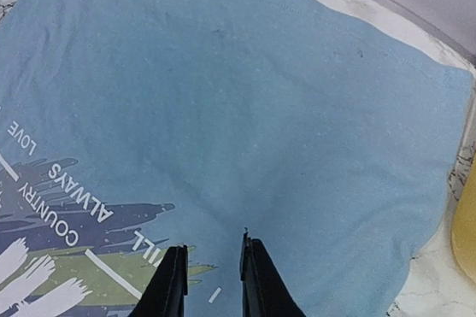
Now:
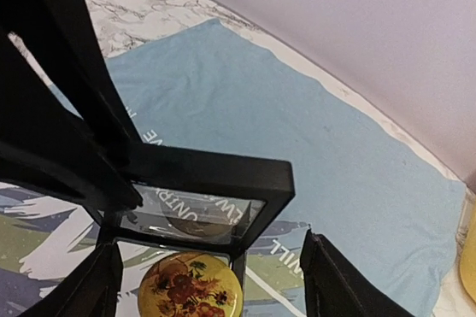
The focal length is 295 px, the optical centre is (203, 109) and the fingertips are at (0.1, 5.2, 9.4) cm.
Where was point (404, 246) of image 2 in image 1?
[349, 210]
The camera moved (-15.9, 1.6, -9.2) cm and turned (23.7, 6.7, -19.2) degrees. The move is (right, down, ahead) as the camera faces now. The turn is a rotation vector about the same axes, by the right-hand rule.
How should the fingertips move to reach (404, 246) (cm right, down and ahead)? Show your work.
Same point in image 1: (349, 210)
Lens distortion: too large to triangulate
Depth by eye ≈ 22.2 cm
Right of the camera ≈ 19.9 cm
Down from the camera ≈ 13.5 cm
From the fingertips = (right, down, depth) - fingertips = (19.9, 13.5, 22.2) - (0.1, 5.2, 9.4) = (19.8, 8.3, 12.8) cm
Between the fingers? no
